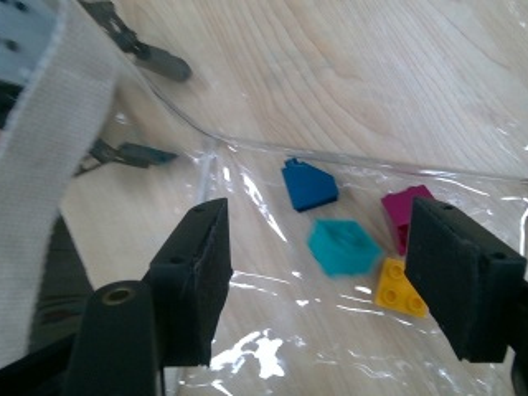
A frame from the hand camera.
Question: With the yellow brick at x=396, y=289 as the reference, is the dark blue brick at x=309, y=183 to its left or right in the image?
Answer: left

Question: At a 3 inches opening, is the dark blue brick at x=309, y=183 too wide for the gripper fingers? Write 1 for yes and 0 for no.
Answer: 0

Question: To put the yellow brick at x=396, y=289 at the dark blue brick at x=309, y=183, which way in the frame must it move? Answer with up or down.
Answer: up

